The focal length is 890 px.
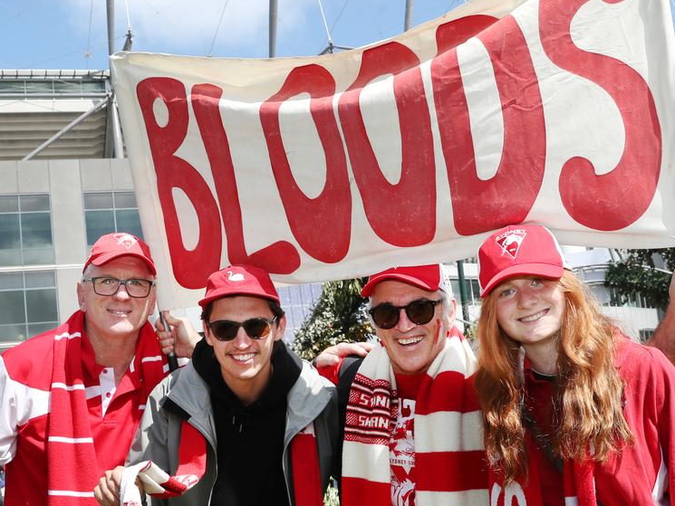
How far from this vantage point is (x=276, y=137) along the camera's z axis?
3.89 metres

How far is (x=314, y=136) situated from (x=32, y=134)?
5233 centimetres

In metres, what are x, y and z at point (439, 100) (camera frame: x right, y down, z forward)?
(0.41, -0.60, 3.55)

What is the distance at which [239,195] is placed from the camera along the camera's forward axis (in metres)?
3.97

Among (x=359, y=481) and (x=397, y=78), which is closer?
(x=359, y=481)

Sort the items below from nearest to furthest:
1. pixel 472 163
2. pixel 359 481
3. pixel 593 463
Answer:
pixel 593 463, pixel 359 481, pixel 472 163

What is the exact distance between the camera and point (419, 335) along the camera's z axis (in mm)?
2899

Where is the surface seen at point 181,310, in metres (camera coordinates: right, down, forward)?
(-0.70, 0.26, 3.98)

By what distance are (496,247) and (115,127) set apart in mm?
49602

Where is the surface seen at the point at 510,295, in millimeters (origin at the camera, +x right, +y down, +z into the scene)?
(498, 123, 2554)

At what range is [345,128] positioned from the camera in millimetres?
3757

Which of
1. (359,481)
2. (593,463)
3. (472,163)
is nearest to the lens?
(593,463)

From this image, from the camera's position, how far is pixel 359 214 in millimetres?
3728

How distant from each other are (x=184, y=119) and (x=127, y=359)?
3.87 ft

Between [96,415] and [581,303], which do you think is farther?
[96,415]

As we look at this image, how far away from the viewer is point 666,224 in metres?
3.05

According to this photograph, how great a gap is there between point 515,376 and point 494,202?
3.34 ft

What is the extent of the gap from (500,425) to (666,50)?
1.52 meters

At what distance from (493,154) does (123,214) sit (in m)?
42.3

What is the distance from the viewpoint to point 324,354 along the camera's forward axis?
11.7 feet

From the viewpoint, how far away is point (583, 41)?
3300 millimetres

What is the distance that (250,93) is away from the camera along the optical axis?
156 inches
